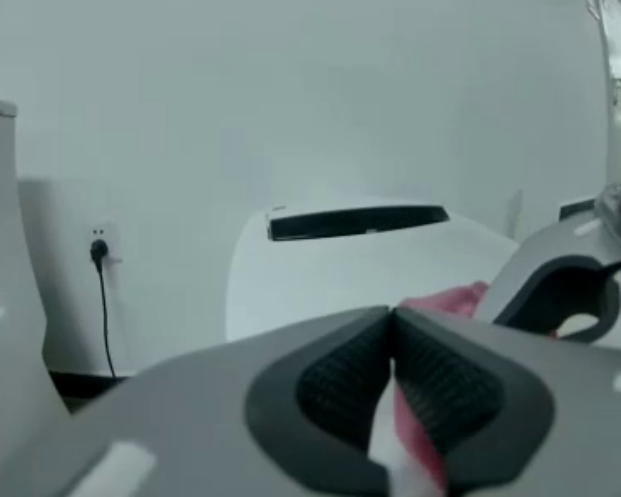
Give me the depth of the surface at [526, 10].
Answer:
48.7cm.
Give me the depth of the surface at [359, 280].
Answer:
25.7cm.
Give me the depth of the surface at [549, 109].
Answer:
66.4cm.
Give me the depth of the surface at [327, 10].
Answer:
44.1cm.
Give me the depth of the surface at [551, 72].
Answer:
60.6cm.
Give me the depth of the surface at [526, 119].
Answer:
65.0cm.
